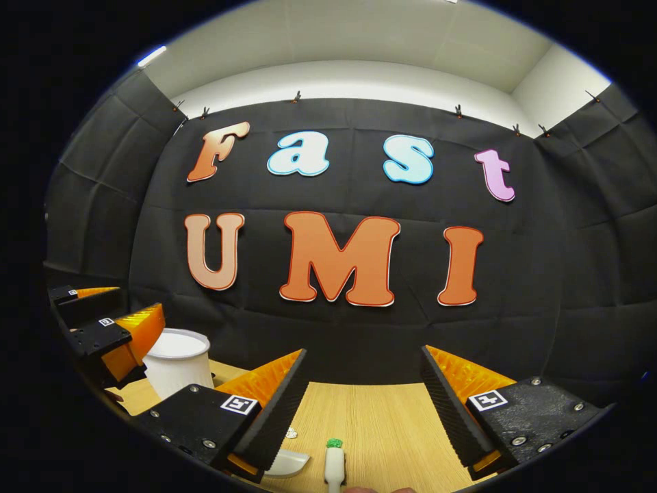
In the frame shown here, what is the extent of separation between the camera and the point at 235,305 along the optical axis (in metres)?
0.642

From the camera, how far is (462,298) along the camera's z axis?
1.754ft

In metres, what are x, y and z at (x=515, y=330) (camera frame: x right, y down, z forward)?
(0.603, 0.294, 0.492)

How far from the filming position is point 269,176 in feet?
2.174

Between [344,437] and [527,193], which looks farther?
[527,193]

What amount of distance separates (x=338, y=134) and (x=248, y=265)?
539 millimetres

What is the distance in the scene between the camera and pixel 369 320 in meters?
0.570

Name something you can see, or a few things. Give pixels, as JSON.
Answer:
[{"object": "white ribbed garbage bin", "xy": [176, 365]}, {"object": "small scrap", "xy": [289, 433]}, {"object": "dustpan", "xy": [286, 464]}]

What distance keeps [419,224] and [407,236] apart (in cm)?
5.2

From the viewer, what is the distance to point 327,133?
2.157 feet

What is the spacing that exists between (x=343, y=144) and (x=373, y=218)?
0.964 feet

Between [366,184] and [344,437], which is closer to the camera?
[344,437]

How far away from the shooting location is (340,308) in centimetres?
58.4

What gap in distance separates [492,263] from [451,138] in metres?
0.489

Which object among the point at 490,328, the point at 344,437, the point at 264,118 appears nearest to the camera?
the point at 344,437

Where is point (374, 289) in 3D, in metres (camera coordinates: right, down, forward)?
(0.118, 0.127, 0.568)

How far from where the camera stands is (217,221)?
66.9 cm

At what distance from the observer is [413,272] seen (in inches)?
22.23
